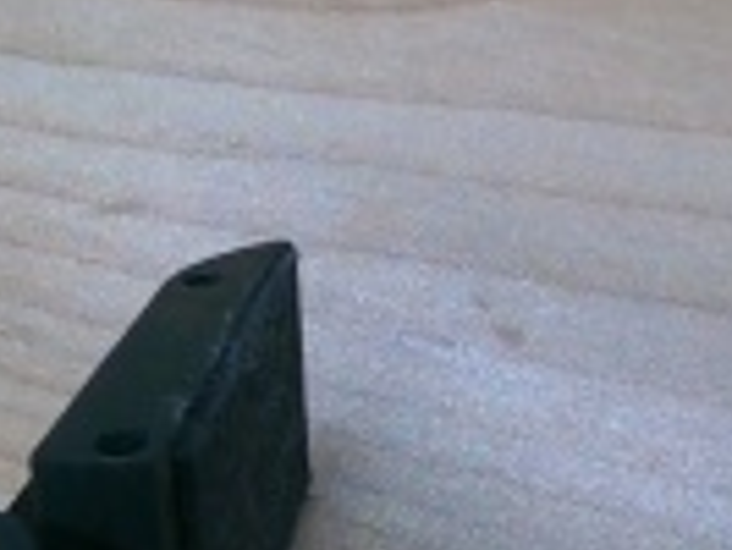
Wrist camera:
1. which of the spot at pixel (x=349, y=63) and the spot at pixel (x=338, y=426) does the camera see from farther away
The farther one is the spot at pixel (x=349, y=63).
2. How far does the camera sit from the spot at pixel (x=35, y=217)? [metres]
It's roughly 0.125 m from the lens.
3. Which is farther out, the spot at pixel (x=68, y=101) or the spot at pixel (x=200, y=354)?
The spot at pixel (x=68, y=101) is the more distant one.
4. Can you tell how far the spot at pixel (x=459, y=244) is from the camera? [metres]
Close to 0.119 m.
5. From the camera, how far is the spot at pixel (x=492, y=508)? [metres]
Looks like 0.105 m.
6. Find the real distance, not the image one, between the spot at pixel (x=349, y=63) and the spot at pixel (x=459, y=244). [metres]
~0.026 m
